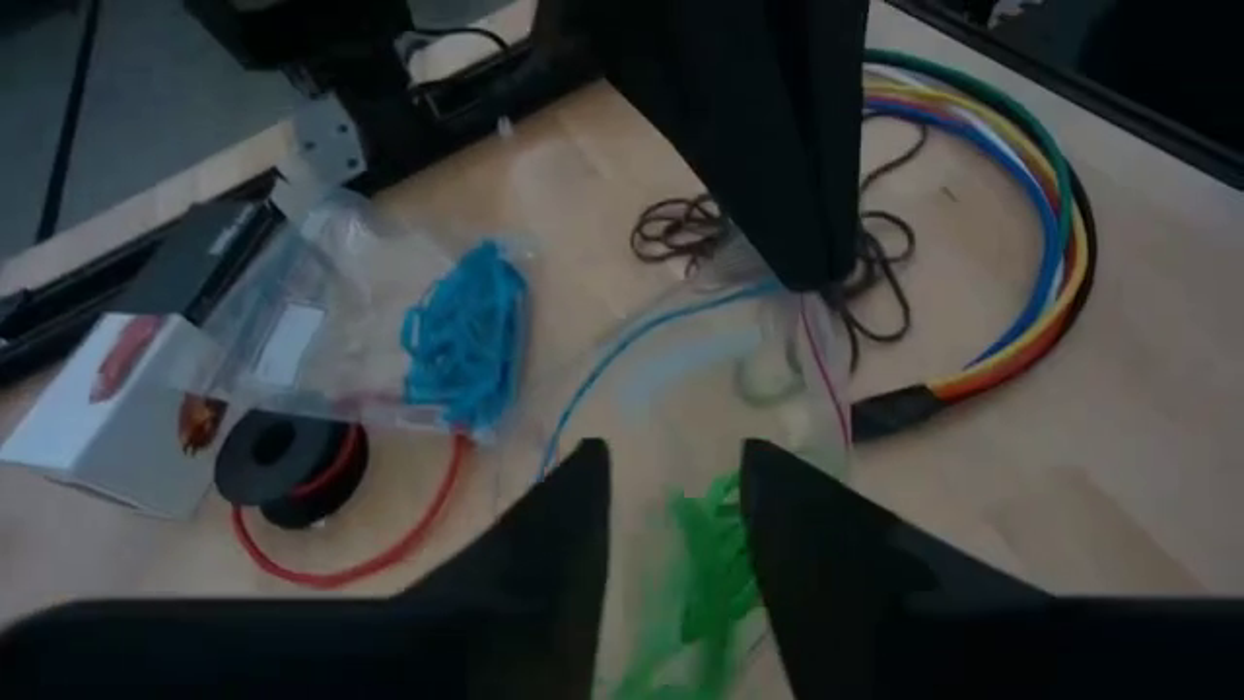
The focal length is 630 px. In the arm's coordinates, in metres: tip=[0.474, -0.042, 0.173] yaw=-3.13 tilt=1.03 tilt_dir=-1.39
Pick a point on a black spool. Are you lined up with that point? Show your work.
Black spool: at (292, 459)
Where the gripper would land if lowered straight down: (778, 667)
Error right in the image ~ -0.220 m
Error up in the image ~ 0.099 m
Image right, in the arm's axes = (cos(yaw), sin(yaw)) = (cos(-3.13), sin(-3.13)) = (-1.000, -0.012)
Image up, in the arm's axes = (-sin(yaw), cos(yaw)) = (0.012, -1.000)
Move = error right * image right + error up * image up = -0.220 * (-1.000, -0.012) + 0.099 * (0.012, -1.000) = (0.221, -0.096) m
Goal = tip + move = (0.474, -0.042) + (0.221, -0.096) = (0.695, -0.138) m
Length of the move = sqrt(0.221**2 + (-0.096)**2) = 0.241 m
Lined up (within 0.02 m)? 0.241 >= 0.02, so no
